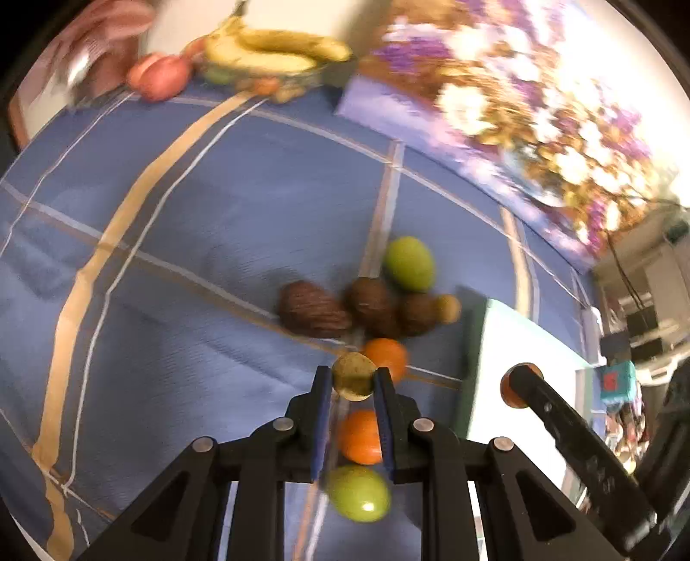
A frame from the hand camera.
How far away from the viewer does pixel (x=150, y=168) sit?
About 17.9 cm

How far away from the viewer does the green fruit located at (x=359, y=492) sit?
About 12.8 cm

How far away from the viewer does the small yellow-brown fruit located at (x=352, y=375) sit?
About 11.6 cm

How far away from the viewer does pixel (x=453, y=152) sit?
About 30.7 cm

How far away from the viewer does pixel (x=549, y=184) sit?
About 29.4 cm

